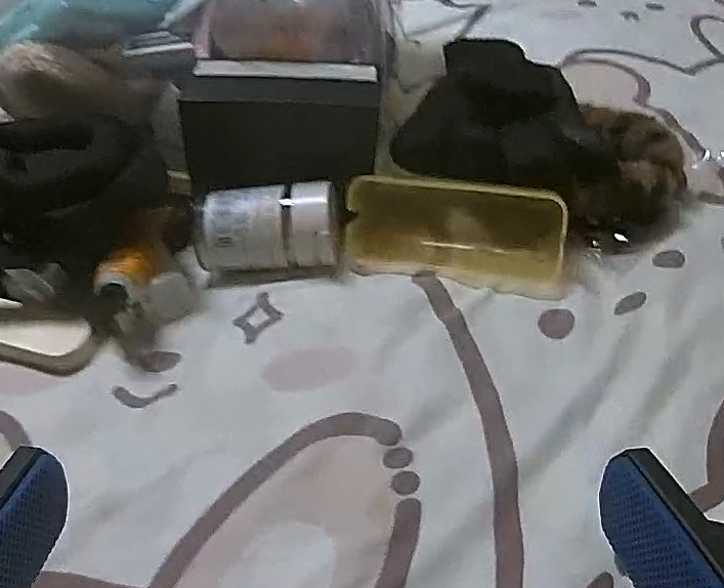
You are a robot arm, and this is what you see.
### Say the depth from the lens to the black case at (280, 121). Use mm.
338 mm.

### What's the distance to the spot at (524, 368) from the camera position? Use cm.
29 cm.

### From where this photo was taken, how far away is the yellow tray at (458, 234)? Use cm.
36 cm.

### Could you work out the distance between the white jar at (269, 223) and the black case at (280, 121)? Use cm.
6 cm.

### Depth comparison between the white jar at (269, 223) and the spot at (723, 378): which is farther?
The white jar at (269, 223).

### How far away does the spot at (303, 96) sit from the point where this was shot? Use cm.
33 cm.

